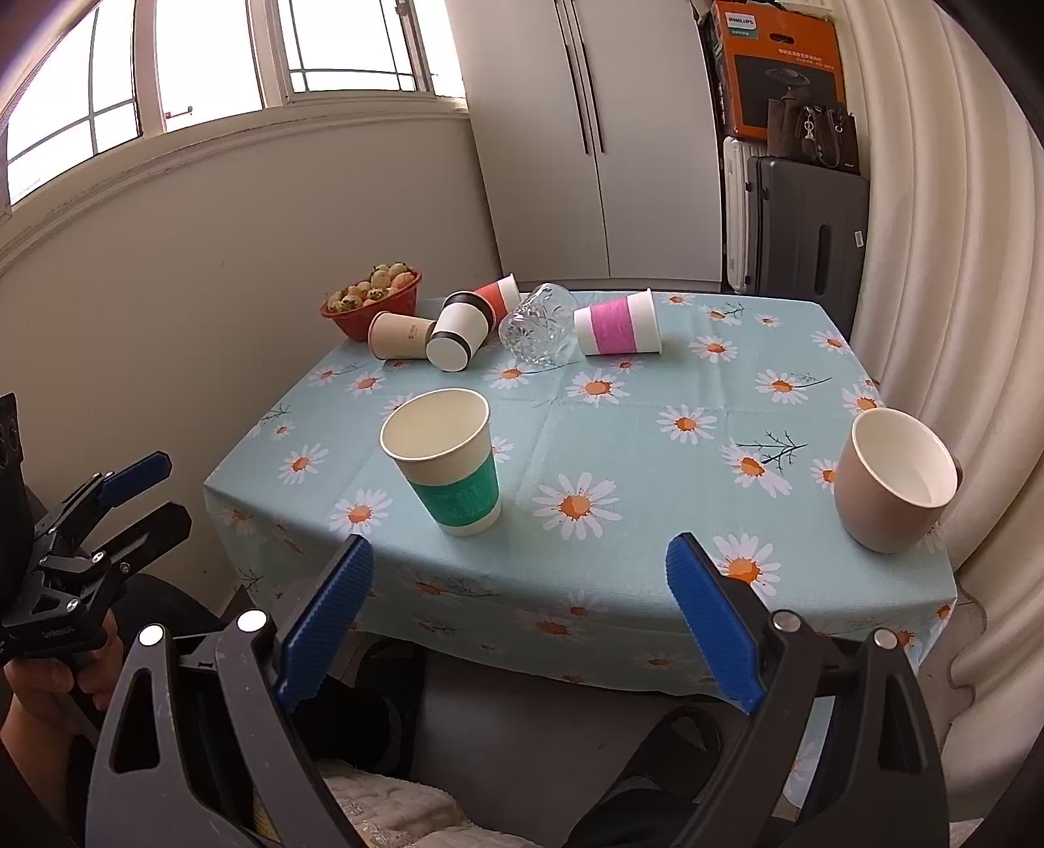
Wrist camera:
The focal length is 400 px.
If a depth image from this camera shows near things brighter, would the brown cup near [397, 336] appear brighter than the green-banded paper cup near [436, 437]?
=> No
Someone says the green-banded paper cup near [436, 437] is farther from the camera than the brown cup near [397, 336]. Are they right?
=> No
